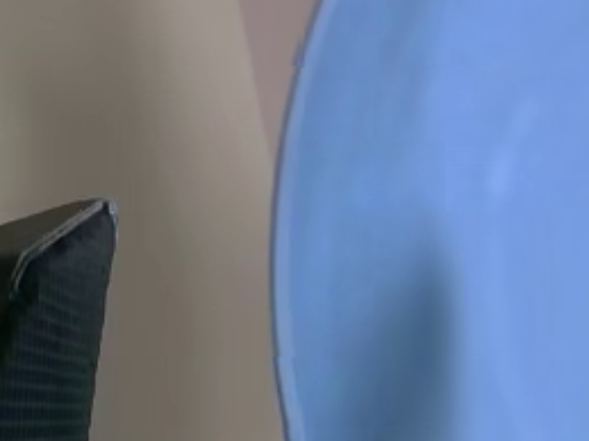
- What distance separates the point at (394,380) from the camera?
- 11.4cm.
- What distance separates the point at (469,64) from the camera?
- 12.5cm.
- What distance separates the point at (465,37) from the camera?
- 12.5cm.
- What distance separates the point at (485,435) from the camera?
- 11.8cm.
- What distance separates the point at (410,226) from the camera?
- 12.0cm.
- What distance separates the point at (410,260) from the camera?
- 12.0cm.
- What depth does the camera see the point at (390,169) at?
- 11.9cm.
- I want to know how far the point at (465,37) is from the point at (394,380).
- 4.8cm.
